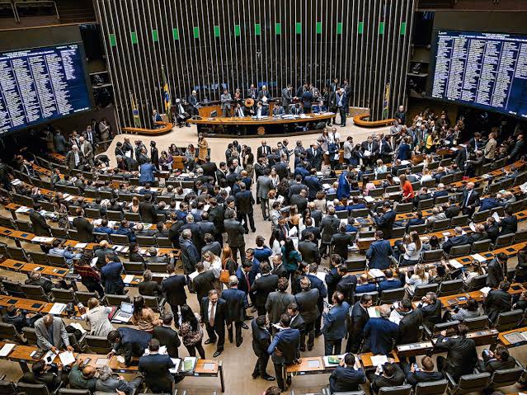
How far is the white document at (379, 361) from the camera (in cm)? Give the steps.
Edge pixels: (370, 360), (388, 360)
Actual size ≈ 23.4 cm
Apparent size = 388 - 370 = 18 px
Focal length ≈ 430 px
Distance from the camera = focal length × actual size / apparent size = 430 × 23.4 / 18 = 559.0 cm
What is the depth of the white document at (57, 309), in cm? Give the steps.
Edge pixels: (48, 312), (66, 304)
Actual size ≈ 33.2 cm
Apparent size = √((66 - 48)² + (312 - 304)²) = 20 px
Distance from the camera = focal length × actual size / apparent size = 430 × 33.2 / 20 = 713.8 cm
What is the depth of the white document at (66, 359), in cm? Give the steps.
Edge pixels: (60, 360), (73, 355)
Actual size ≈ 20.8 cm
Apparent size = √((73 - 60)² + (360 - 355)²) = 14 px
Distance from the camera = focal length × actual size / apparent size = 430 × 20.8 / 14 = 638.9 cm
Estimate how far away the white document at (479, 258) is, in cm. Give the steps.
Edge pixels: (469, 255), (486, 260)
Actual size ≈ 33.2 cm
Apparent size = √((486 - 469)² + (260 - 255)²) = 18 px
Distance from the camera = focal length × actual size / apparent size = 430 × 33.2 / 18 = 793.1 cm
